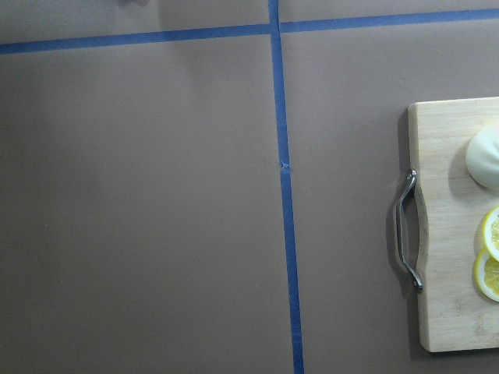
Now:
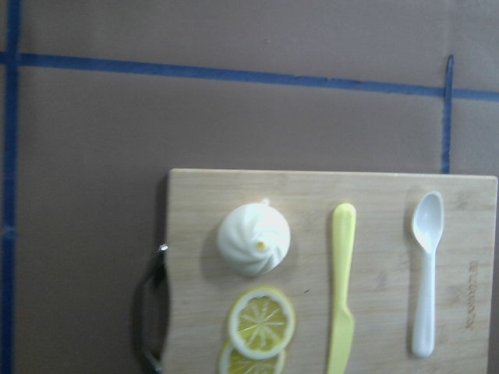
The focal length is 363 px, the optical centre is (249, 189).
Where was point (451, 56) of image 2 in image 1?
out of view
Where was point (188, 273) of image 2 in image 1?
[439, 193]
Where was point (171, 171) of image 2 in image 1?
[415, 104]
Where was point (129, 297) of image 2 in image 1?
[383, 219]
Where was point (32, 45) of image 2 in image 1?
[289, 15]
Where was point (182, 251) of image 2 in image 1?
[432, 173]
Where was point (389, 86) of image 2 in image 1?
out of view
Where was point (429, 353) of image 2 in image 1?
out of view
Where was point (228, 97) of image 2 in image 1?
[452, 34]
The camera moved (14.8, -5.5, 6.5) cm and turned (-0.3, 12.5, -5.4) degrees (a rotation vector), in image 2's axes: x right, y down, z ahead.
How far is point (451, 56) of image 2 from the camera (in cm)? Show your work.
In image 1: out of view, so can't triangulate
Estimated depth ≈ 37.0 cm
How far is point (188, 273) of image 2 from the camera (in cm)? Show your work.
In image 1: (439, 193)
Lens distortion: small
Without the rotation = (439, 193) rotated by (0.3, -12.5, 5.4) degrees = (346, 204)
Shift in x = 346 - 188 = 158 px
Pixels from centre = 346 - 249 = 97 px
Depth = (focal length · move right - pixels from centre · move ahead) / shift = (363 · 14.8 - 97 · 6.5) / 158 = (5372.4 - 630.5) / 158 = 4741.9 / 158 = 30.0 cm
